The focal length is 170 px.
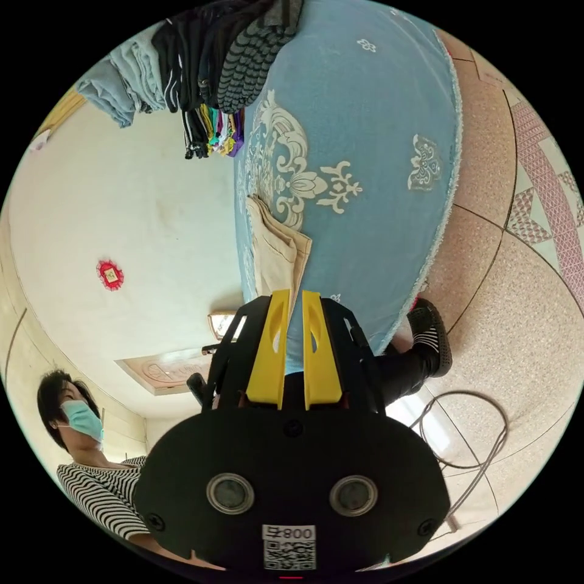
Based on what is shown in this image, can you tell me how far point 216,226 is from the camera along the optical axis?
3.432 feet

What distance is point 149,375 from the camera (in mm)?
1729

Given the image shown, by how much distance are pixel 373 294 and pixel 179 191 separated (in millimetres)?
1208

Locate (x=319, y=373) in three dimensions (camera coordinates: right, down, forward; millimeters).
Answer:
(11, 32, 68)

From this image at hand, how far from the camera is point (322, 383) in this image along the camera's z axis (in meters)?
0.064

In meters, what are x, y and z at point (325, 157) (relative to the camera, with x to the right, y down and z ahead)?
(0.034, -0.150, 0.145)

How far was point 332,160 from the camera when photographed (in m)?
0.147

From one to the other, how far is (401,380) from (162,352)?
6.843 ft

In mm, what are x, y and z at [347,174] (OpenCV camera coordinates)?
(60, -136, 156)

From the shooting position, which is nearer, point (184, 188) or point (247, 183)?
point (247, 183)

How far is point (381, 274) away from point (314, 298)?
22.3cm

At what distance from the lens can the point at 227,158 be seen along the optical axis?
0.814 m

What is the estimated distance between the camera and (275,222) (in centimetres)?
22.2

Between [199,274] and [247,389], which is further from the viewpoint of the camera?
[199,274]

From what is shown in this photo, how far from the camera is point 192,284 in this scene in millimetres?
1208

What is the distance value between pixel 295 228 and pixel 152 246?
1.253 m

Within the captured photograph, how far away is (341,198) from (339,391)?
0.192 metres

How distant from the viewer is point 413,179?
0.568ft

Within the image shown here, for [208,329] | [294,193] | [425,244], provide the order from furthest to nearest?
[208,329]
[425,244]
[294,193]

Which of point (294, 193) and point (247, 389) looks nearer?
point (247, 389)

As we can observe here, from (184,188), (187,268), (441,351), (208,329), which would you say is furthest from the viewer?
(208,329)

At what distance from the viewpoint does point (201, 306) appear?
1.356 metres

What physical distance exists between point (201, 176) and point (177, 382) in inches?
105.08
